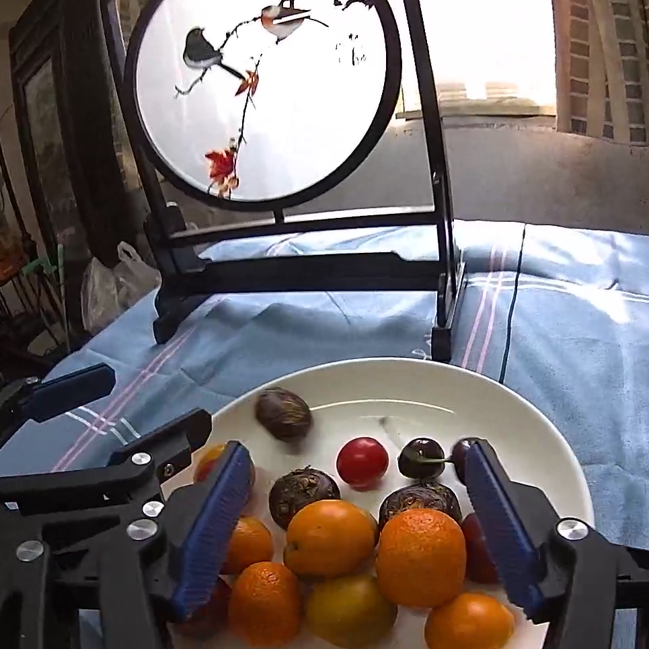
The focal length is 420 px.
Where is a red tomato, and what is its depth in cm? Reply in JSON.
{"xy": [362, 459], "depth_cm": 23.6}
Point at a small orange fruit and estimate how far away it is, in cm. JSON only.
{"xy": [265, 596], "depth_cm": 15.5}
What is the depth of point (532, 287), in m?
0.418
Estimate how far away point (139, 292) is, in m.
1.153
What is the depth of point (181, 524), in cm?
8.1
